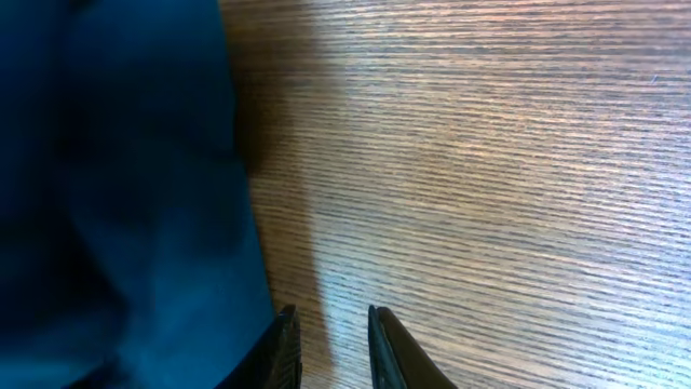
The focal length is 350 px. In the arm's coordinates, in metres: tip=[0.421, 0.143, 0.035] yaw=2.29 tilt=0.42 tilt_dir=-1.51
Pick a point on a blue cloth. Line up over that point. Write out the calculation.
Blue cloth: pixel (133, 277)
Going straight down, the gripper lands at: (380, 263)
Gap right in the picture ≈ -0.108 m
Gap up in the picture ≈ -0.014 m
Picture right, in the arm's axes = (cos(yaw), sin(yaw)) = (cos(2.29), sin(2.29)) = (-0.659, 0.752)
Picture up, in the arm's axes = (-sin(yaw), cos(yaw)) = (-0.752, -0.659)
Move = gap right × picture right + gap up × picture up = -0.108 × (-0.659, 0.752) + (-0.014) × (-0.752, -0.659) = (0.082, -0.072) m
Target = tip + move = (0.421, 0.143) + (0.082, -0.072) = (0.503, 0.071) m
Length of the move = √(0.082² + (-0.072)²) = 0.109 m
Already lined up (within 0.02 m)? 0.109 ≥ 0.02, so no
